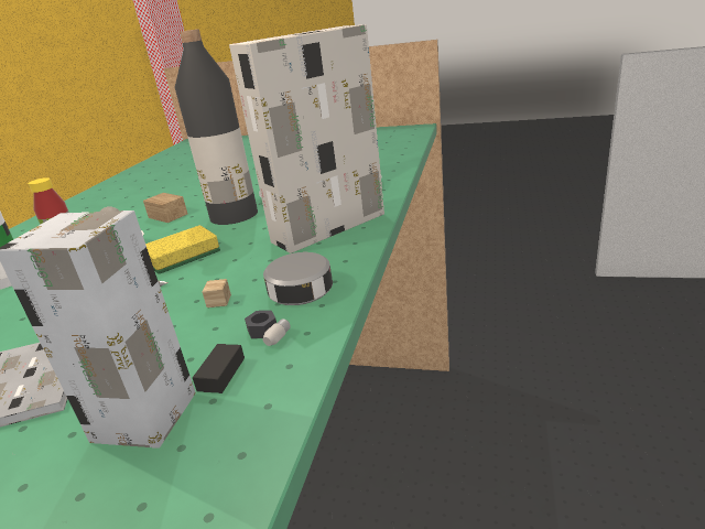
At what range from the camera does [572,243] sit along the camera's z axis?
2.511 meters

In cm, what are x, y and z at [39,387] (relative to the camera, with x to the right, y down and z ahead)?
(-32.1, 12.6, 51.8)

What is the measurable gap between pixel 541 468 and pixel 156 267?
1.166 metres

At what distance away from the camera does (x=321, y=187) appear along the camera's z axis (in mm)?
754

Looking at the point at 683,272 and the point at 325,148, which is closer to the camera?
the point at 325,148

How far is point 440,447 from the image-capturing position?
4.871 feet

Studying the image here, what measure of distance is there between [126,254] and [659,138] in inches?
80.64

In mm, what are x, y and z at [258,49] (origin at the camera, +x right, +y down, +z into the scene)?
(-117, -269, 632)

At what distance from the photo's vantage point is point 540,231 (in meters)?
2.660

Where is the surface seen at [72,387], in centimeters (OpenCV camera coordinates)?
(-23.3, 10.2, 42.1)

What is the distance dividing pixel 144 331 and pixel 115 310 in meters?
0.041

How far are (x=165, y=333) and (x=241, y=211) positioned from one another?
0.468 meters

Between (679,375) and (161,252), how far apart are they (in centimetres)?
164.4

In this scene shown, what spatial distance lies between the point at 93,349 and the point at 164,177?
899mm

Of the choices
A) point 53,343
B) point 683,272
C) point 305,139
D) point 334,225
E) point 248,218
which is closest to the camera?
point 53,343

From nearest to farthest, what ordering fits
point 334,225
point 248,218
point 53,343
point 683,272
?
1. point 53,343
2. point 334,225
3. point 248,218
4. point 683,272

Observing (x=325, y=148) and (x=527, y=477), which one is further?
(x=527, y=477)

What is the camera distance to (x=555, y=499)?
4.251 ft

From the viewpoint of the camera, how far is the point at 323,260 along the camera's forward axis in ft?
2.117

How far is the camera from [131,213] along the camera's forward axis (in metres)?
0.406

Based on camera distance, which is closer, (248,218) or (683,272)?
(248,218)

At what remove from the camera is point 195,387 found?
0.497 m

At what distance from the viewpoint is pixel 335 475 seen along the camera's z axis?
1.441 metres
